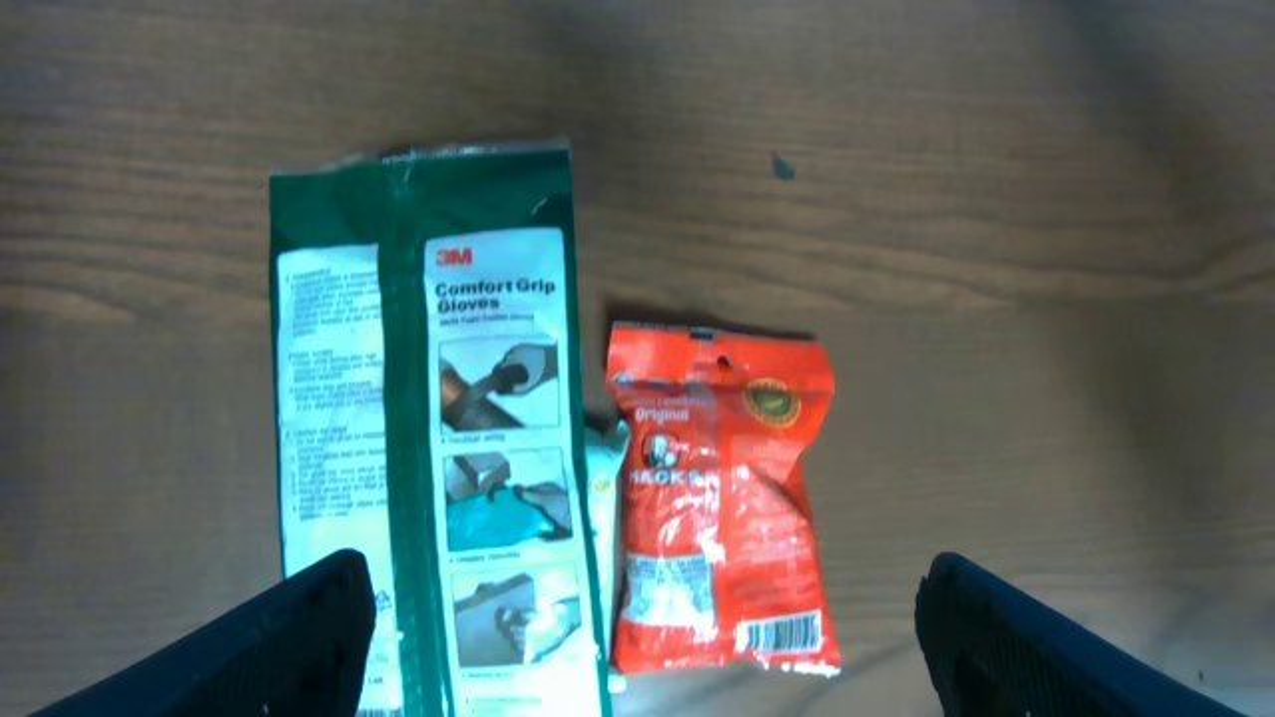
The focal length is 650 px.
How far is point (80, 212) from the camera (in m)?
0.281
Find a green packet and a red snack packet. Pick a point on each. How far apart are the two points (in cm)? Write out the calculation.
Green packet: pixel (423, 236), depth ~ 28.2 cm
Red snack packet: pixel (724, 395), depth ~ 30.2 cm
Offset in the image plane ~ 15.1 cm
Depth offset = 30.2 - 28.2 = 2.0 cm
Straight-line distance = sqrt(offset in the image plane**2 + depth offset**2) = sqrt(15.1**2 + 2.0**2) = 15.2 cm
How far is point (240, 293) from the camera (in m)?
0.291
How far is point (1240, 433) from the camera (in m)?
0.401
